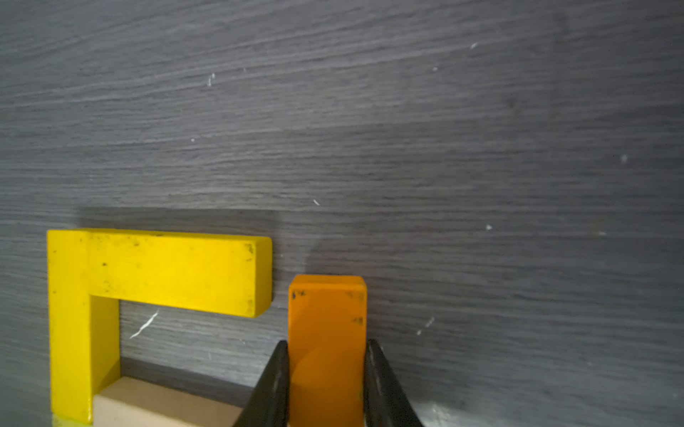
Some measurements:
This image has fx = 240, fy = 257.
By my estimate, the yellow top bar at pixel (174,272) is 10.3 cm from the camera.
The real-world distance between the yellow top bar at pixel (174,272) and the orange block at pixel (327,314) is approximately 7.0 cm.
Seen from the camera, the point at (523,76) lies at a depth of 8.3 cm.
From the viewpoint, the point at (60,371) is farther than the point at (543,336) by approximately 3.8 cm.
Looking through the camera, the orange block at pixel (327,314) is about 8.1 cm away.
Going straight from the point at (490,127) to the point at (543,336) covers 7.1 cm.
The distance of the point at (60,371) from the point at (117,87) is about 14.0 cm.
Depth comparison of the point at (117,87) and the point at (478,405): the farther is the point at (117,87).
